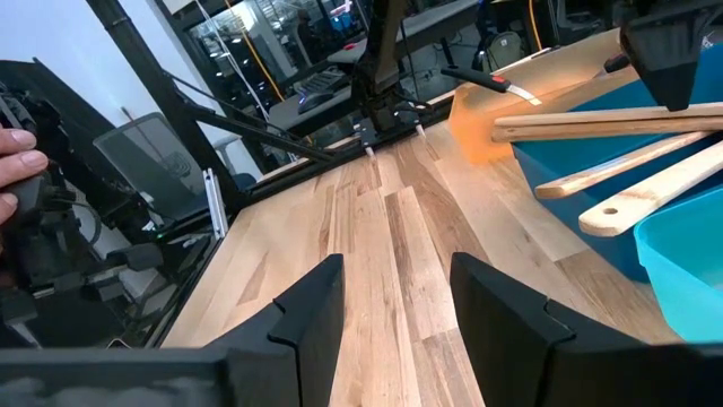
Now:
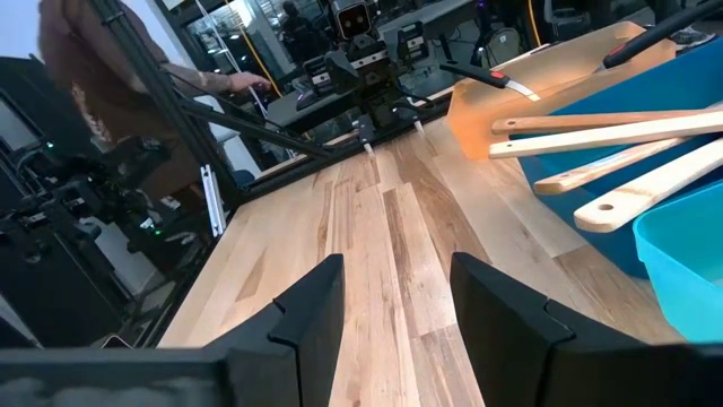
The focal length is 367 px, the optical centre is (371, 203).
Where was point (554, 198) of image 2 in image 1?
[555, 202]
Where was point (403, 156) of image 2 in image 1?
[405, 160]
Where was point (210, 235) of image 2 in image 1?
[212, 239]
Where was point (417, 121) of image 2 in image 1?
[418, 125]
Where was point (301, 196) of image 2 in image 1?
[302, 199]
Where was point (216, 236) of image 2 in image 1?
[218, 240]
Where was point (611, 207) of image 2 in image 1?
[616, 211]
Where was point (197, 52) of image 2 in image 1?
[199, 56]
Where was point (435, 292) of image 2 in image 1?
[436, 296]
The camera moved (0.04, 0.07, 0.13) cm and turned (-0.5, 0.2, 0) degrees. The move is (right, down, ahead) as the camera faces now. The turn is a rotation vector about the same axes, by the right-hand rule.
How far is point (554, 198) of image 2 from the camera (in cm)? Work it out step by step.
Same point in image 1: (555, 202)
Lens distortion: small
Corrected for the turn = (555, 202) rotated by (0.5, -0.2, 0) degrees = (553, 199)
Parallax in x = 553 − 554 = -1 px, too small to triangulate
Estimated depth ≈ 33.6 cm
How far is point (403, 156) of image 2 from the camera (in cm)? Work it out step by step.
Same point in image 1: (405, 160)
Lens distortion: small
Corrected for the turn = (405, 160) rotated by (0.5, -0.2, 0) degrees = (404, 157)
Parallax in x = 404 − 403 = 1 px, too small to triangulate
Estimated depth ≈ 64.0 cm
